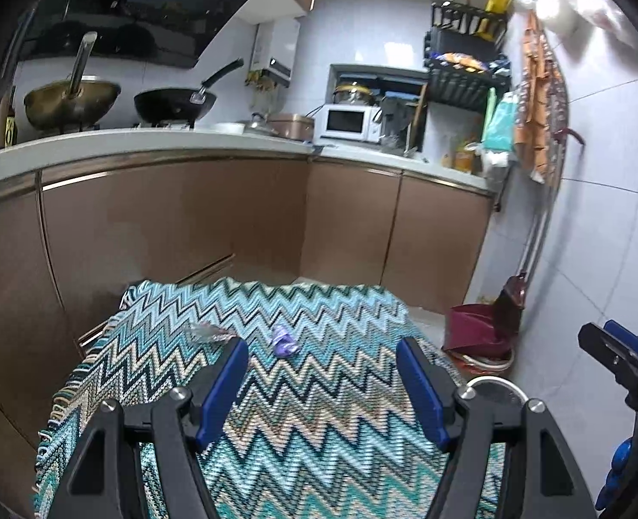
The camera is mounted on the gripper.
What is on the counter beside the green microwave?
The microwave on the counter is white, not green, and a lidded metal pot sits to its left.
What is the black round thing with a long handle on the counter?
A frying pan or wok
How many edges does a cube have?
A cube has twelve edges.
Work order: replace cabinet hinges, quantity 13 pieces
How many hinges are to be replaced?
13 pieces
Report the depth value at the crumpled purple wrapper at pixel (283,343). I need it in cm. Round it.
38 centimeters.
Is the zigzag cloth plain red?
No, it has a zigzag pattern in teal, white, beige and dark tones.
